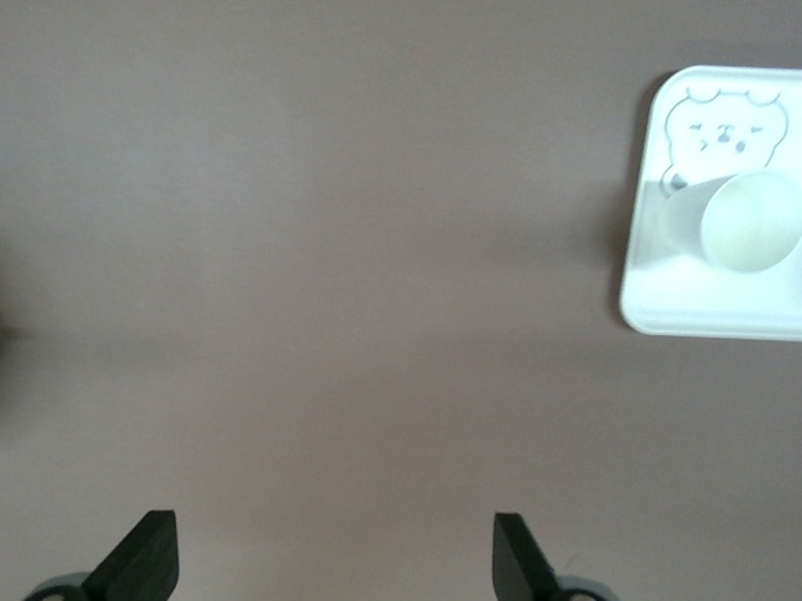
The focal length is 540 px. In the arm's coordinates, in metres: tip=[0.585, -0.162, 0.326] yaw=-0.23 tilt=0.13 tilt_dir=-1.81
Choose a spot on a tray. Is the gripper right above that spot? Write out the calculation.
Tray: pixel (697, 298)
Spot straight below the gripper: (357, 326)
Offset right in the picture ≈ 0.305 m
Offset up in the picture ≈ 0.021 m
Picture right, in the arm's axes = (cos(yaw), sin(yaw)) = (cos(-0.23), sin(-0.23)) = (0.974, -0.228)
Picture up, in the arm's axes = (-sin(yaw), cos(yaw)) = (0.228, 0.974)
Move = offset right × picture right + offset up × picture up = 0.305 × (0.974, -0.228) + 0.021 × (0.228, 0.974) = (0.302, -0.049) m
Target = tip + move = (0.585, -0.162) + (0.302, -0.049) = (0.887, -0.211) m
Length of the move = √(0.302² + (-0.049)²) = 0.306 m
Lined up (within 0.02 m)? 0.306 ≥ 0.02, so no
